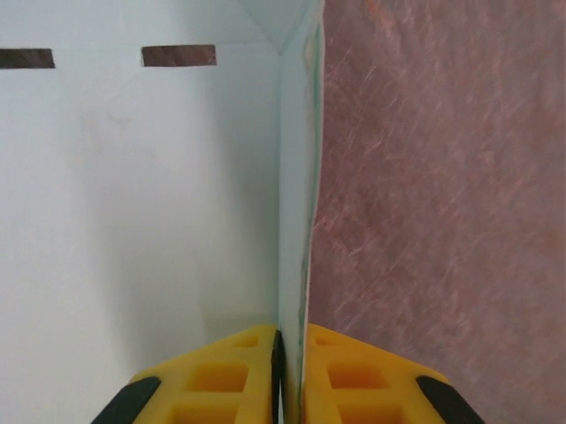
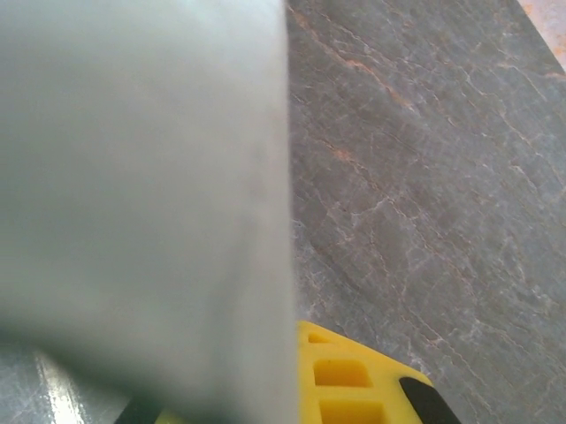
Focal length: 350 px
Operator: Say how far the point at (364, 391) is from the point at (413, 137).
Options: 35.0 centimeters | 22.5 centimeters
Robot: 35.0 centimeters
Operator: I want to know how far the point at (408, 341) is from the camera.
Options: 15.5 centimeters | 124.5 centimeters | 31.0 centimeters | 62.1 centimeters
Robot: 31.0 centimeters
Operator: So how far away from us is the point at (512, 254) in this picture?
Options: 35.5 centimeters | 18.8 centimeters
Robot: 35.5 centimeters
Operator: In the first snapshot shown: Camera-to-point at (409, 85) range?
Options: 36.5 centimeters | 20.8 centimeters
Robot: 20.8 centimeters
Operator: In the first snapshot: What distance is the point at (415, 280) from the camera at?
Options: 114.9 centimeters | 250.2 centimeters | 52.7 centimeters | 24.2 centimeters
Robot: 24.2 centimeters
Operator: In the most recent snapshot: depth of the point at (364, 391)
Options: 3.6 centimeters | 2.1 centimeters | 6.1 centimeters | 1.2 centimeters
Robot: 6.1 centimeters
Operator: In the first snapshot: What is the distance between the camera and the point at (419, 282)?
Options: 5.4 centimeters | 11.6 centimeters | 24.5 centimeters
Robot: 24.5 centimeters
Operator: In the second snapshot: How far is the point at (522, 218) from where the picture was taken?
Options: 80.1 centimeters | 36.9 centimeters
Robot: 36.9 centimeters
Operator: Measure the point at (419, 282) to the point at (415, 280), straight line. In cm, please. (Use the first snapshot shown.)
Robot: 0.6 centimeters
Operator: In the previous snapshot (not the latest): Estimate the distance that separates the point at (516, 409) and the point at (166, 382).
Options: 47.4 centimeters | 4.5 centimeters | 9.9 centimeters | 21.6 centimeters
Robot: 47.4 centimeters
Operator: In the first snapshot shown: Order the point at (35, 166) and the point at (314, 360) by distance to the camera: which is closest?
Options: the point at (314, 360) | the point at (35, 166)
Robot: the point at (314, 360)
